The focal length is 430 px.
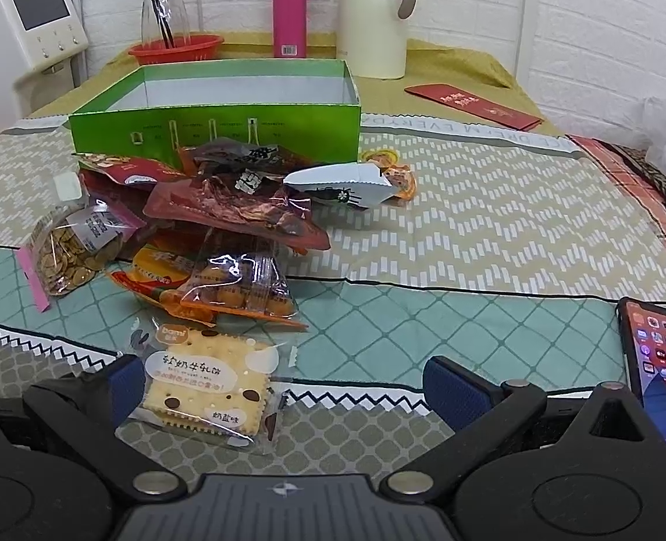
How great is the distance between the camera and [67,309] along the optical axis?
0.799 feet

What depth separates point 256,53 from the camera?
0.796 meters

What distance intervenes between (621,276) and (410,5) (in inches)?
21.53

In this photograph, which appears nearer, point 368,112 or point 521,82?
point 368,112

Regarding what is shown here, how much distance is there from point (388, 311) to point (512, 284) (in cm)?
9.8

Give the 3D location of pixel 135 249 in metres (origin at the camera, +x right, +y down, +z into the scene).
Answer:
(-0.141, -0.014, 0.288)

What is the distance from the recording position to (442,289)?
0.282m

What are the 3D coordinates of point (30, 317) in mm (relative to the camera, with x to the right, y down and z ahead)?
(-196, 33, 232)

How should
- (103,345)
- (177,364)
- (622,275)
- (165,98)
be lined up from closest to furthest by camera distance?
(177,364)
(103,345)
(622,275)
(165,98)

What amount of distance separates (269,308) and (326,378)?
0.169 feet

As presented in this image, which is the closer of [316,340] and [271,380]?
[271,380]

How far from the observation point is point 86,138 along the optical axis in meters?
0.355

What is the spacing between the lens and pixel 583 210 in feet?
1.231

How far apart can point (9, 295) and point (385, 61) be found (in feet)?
2.252

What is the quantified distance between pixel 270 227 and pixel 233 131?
6.17 inches

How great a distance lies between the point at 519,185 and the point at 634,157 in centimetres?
58.9

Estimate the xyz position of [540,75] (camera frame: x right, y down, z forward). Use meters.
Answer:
(0.459, -0.409, 0.790)

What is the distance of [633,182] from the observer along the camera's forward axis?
2.095ft

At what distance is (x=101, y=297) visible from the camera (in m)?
0.255

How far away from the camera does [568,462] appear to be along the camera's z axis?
55 millimetres

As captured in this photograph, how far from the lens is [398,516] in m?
0.049

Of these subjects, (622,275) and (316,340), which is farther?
(622,275)

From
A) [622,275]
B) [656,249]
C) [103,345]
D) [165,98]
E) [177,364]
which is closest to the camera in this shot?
[177,364]
